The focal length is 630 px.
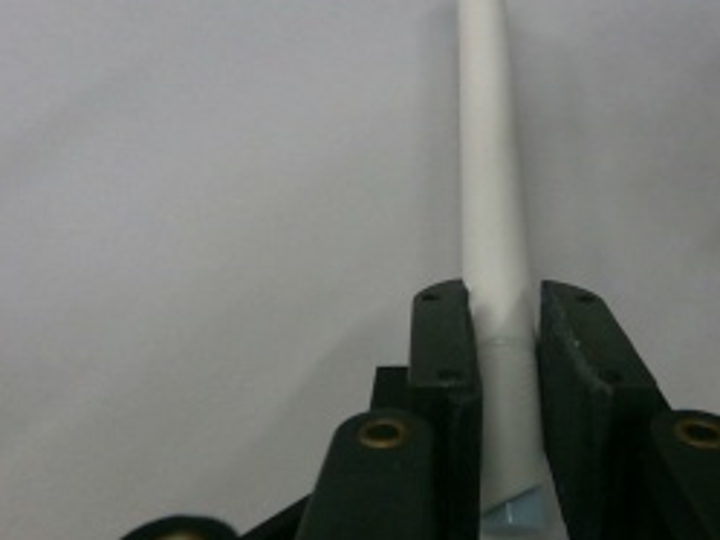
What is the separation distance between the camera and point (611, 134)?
0.152 metres

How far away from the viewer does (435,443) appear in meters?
0.072

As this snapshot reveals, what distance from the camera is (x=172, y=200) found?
6.07 inches

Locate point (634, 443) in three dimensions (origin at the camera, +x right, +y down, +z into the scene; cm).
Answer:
(3.1, 2.0, 6.7)

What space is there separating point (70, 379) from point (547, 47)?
5.67 inches

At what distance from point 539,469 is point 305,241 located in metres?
0.080

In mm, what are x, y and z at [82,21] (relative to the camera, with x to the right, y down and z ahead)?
(-80, -73, 199)

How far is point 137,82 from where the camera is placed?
18.1 cm

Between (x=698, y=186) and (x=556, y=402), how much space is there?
0.090m

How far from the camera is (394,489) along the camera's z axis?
0.059 metres

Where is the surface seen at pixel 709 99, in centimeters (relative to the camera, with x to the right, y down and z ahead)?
(9.2, -4.5, 15.6)

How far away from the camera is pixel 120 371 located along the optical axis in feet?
0.427

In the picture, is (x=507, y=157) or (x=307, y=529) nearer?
(x=307, y=529)

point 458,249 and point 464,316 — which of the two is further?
point 458,249

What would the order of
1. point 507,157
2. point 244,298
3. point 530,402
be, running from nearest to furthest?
point 530,402 < point 507,157 < point 244,298

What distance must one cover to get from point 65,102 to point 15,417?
3.51 inches

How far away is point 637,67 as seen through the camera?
0.165m

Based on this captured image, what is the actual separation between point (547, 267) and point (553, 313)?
0.156ft

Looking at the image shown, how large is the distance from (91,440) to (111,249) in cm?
4.4

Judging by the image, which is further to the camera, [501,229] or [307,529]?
[501,229]

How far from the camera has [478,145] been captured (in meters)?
0.116

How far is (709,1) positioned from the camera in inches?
7.06

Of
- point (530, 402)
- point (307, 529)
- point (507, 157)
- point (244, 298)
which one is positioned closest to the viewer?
point (307, 529)
